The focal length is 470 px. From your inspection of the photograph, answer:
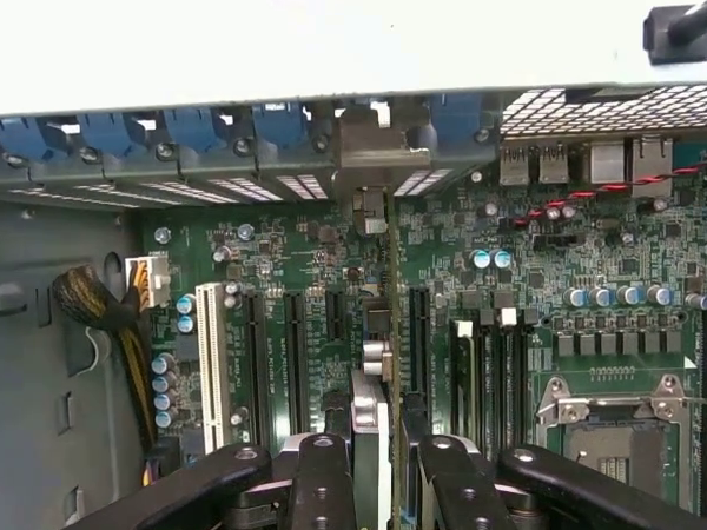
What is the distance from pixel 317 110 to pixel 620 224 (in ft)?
0.587

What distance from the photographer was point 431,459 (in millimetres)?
101

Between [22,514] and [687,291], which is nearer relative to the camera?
[22,514]

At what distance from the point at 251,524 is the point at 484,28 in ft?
0.335

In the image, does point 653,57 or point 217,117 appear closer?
point 653,57

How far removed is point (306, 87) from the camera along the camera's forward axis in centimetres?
7.7

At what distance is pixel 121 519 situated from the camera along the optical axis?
0.076 m

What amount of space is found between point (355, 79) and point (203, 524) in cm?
8.6

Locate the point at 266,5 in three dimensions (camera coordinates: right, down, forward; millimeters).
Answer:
(-14, -43, 76)

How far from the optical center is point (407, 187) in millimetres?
180

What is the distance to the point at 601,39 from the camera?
0.077 m

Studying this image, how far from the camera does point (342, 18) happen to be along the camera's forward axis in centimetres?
7.6

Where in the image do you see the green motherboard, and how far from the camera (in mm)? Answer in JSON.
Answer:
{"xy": [556, 273], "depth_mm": 228}

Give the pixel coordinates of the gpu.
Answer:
(374, 450)

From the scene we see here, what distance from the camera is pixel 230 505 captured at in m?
0.091

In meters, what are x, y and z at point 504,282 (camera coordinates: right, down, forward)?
(0.074, 0.008, 0.229)

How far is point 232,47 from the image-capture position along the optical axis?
77 mm

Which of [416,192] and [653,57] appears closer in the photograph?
[653,57]
